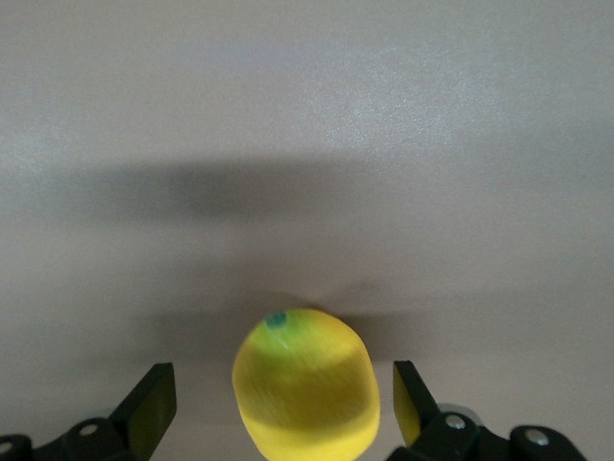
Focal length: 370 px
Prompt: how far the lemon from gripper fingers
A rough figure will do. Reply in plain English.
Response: My estimate: 2 cm.

